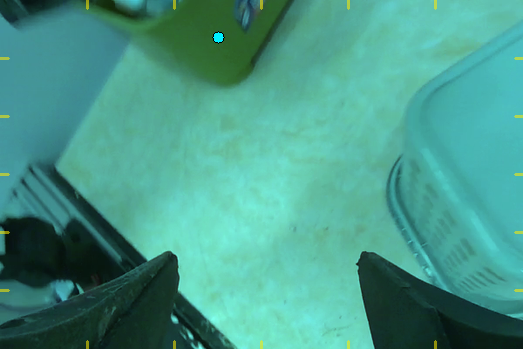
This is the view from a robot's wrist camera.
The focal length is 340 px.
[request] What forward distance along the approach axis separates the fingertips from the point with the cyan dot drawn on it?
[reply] ~14.6 inches
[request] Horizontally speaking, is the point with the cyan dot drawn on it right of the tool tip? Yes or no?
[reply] No
